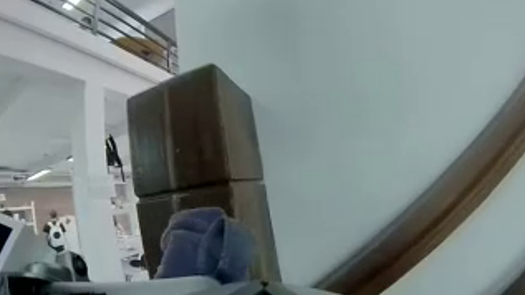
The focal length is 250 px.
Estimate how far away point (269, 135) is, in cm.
42.2
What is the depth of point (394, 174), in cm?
35.4
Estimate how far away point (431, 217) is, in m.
0.27
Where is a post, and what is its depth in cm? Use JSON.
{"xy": [199, 151], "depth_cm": 29.5}
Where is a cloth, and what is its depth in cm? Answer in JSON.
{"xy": [199, 242], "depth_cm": 16.3}
